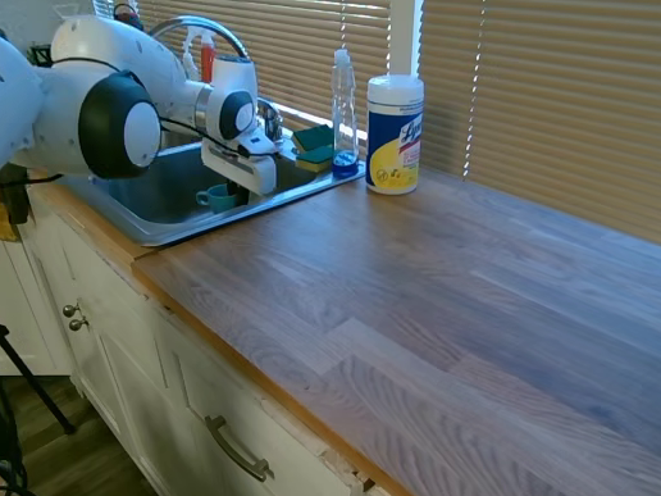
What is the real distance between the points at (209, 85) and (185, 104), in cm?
5.4
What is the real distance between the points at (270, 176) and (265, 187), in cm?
2.5
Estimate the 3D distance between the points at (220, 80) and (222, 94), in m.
0.04
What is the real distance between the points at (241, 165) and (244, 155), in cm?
5.2
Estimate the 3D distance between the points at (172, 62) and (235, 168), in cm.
40.5
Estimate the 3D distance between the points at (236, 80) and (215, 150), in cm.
20.7
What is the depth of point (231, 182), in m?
1.09
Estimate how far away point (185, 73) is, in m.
0.68
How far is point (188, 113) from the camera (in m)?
0.87
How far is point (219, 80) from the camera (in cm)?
88.5
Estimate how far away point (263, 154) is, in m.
0.98
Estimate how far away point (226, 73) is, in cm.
89.4
